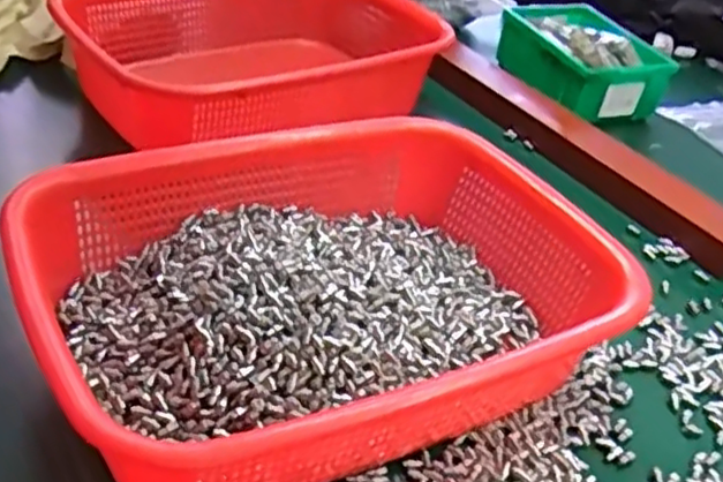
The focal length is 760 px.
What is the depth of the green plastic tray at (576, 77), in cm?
70.5
